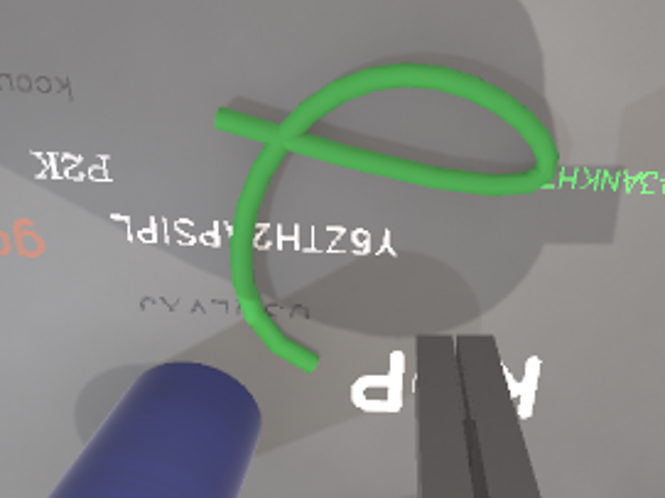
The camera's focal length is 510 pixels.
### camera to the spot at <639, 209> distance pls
14.2 centimetres

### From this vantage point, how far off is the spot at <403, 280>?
16.3 centimetres

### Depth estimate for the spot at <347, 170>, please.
15.0 centimetres

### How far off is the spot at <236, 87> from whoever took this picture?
14.4 centimetres

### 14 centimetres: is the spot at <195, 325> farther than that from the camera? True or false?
true

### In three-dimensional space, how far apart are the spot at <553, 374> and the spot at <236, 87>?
13.8 centimetres

